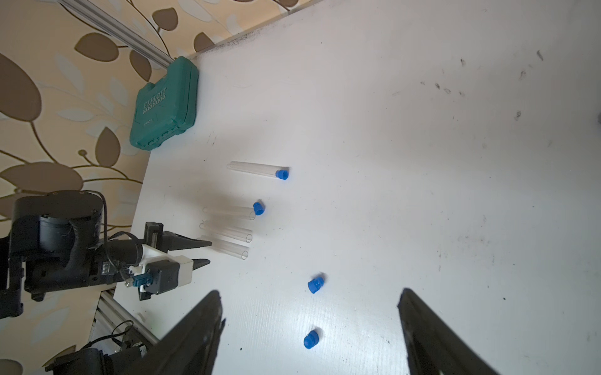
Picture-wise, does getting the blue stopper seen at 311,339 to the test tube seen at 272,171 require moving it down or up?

up

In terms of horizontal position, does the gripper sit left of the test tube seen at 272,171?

Nope.

